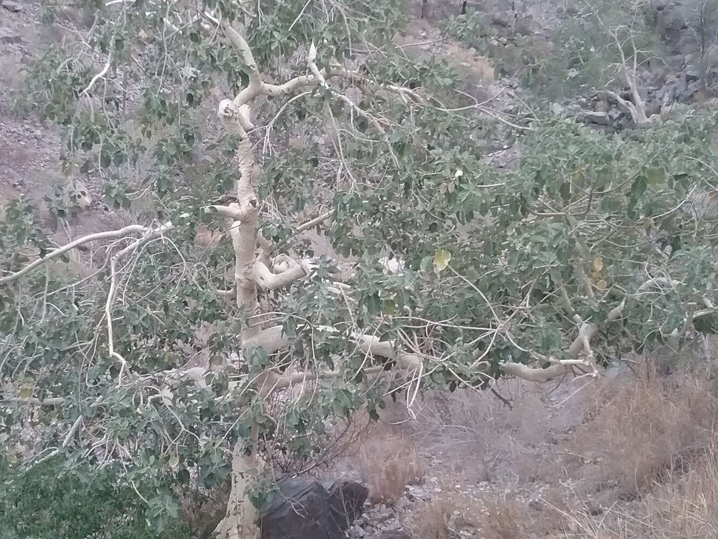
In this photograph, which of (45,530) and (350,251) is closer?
(45,530)

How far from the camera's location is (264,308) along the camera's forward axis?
6.09m

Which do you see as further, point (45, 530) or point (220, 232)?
point (220, 232)

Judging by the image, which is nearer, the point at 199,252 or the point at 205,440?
the point at 205,440

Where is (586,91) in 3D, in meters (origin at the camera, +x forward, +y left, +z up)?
(16.50, -4.02, 3.17)

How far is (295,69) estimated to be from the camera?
602 centimetres

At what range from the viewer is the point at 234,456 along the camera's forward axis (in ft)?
17.8

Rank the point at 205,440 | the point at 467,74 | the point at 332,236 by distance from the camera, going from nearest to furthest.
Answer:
the point at 205,440, the point at 332,236, the point at 467,74

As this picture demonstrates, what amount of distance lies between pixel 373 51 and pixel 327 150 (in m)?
0.89

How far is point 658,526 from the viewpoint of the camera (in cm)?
484

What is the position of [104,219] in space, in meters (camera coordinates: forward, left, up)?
(12.94, 3.64, 0.71)

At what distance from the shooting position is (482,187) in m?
4.90

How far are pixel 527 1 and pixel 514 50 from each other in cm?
1903

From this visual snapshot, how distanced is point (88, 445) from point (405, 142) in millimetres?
2393

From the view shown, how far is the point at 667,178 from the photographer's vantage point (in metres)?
4.69

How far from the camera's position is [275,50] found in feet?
17.8

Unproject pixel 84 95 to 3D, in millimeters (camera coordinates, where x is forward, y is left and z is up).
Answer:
(5224, 1585, 1005)

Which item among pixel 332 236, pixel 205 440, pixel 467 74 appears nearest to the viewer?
pixel 205 440

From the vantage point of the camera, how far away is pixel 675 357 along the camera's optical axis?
7.16 m

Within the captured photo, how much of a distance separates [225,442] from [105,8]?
2.76 m

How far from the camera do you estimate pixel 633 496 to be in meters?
6.23

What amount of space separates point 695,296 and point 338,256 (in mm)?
4329

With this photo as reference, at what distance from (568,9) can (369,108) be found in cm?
1815
